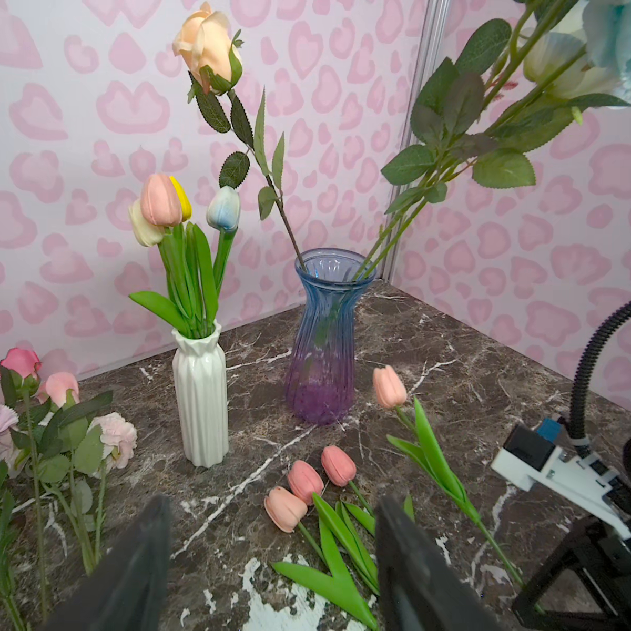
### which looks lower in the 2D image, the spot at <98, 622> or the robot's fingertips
The spot at <98, 622> is lower in the 2D image.

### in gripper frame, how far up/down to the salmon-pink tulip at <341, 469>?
It's 25.9 cm down.

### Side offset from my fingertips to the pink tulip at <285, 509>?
1.4 cm right.

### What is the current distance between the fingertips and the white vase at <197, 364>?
The white vase at <197, 364> is 29.5 cm away.

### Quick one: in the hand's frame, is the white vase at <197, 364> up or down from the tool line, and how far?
Go 12.8 cm down.

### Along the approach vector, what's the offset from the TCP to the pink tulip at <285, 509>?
18.8 cm forward.

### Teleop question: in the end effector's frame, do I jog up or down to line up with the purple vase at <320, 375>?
Move down.

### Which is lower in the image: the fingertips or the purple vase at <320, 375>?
The fingertips are lower in the image.

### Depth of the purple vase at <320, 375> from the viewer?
Its depth is about 47.7 cm.

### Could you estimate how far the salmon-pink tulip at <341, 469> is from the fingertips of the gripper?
36.1 cm, roughly.

